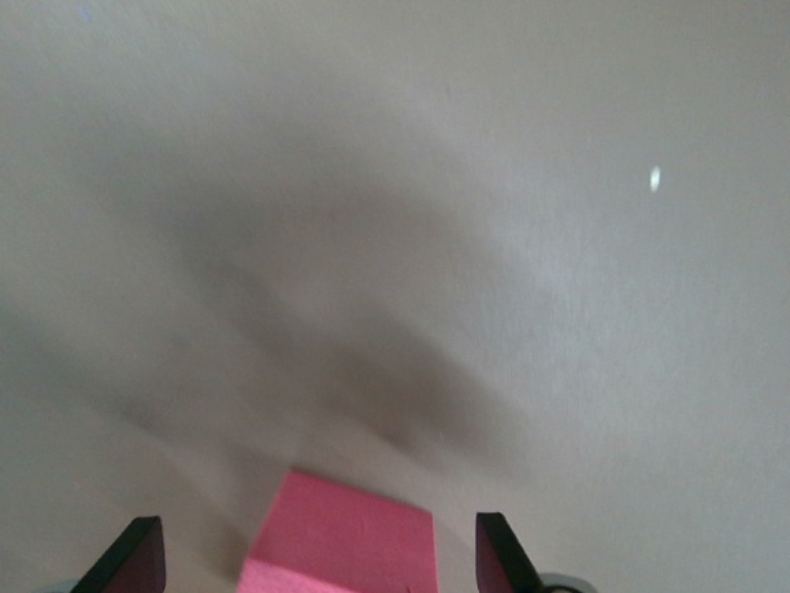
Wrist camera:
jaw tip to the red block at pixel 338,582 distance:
0.020 meters
